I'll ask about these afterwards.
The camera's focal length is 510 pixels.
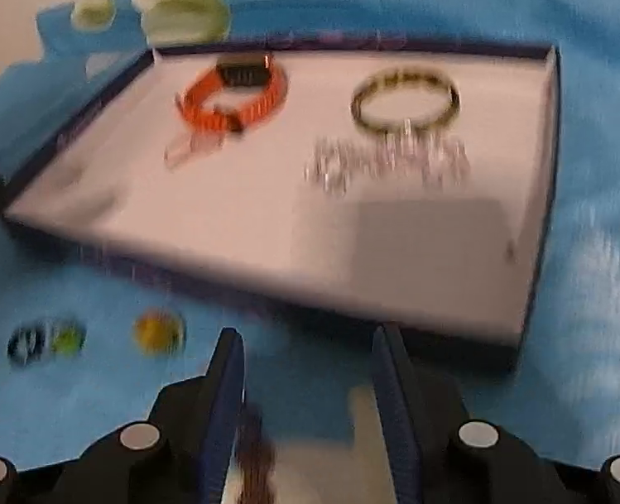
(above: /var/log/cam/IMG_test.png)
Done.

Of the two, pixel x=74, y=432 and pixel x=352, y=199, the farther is pixel x=352, y=199.
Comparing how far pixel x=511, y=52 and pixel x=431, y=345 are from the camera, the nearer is pixel x=431, y=345.
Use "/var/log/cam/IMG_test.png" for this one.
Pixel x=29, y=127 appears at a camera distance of 39 cm.
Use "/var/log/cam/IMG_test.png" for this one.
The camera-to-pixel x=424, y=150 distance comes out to 25 cm.
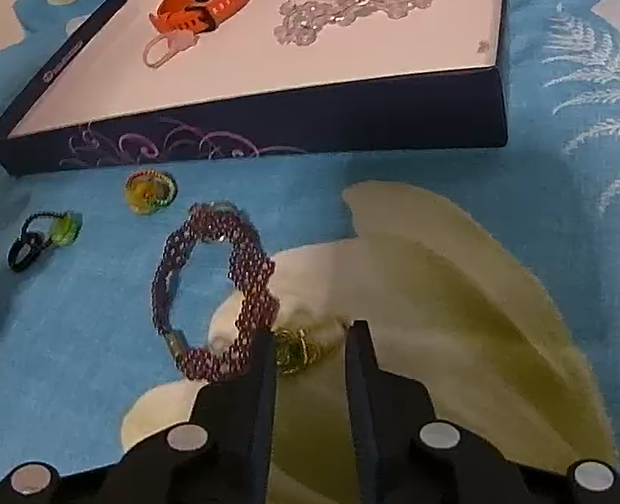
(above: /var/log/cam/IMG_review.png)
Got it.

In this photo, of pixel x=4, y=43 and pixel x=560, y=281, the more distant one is pixel x=4, y=43.
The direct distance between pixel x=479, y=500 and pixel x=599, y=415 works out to 5 cm.
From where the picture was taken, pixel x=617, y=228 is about 12 cm away.
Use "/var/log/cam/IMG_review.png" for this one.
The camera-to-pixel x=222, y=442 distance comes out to 8 cm.
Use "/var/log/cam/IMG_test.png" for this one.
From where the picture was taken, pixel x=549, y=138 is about 22 cm away.
